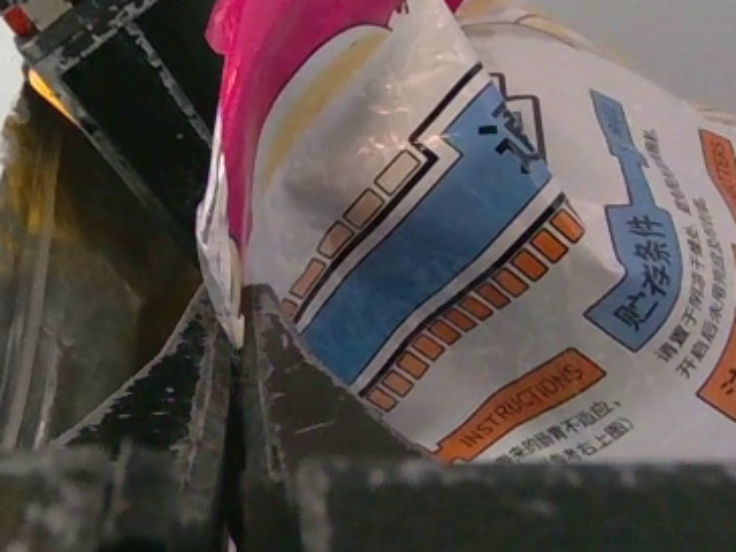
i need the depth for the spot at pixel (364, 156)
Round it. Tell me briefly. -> Roughly 15 cm.
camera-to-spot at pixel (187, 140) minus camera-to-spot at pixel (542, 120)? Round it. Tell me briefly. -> Looks like 5 cm.
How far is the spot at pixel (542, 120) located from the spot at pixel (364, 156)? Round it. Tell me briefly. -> Estimated: 4 cm.
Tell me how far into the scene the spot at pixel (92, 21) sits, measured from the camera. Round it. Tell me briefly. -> Maybe 19 cm.
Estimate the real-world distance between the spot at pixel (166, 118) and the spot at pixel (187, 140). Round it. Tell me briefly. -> Estimated: 1 cm.
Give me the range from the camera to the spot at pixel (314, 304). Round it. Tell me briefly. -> I'd say 15 cm.
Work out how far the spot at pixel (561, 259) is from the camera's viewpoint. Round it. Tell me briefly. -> Roughly 16 cm.
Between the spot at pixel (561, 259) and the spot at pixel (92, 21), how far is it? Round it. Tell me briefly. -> ~11 cm
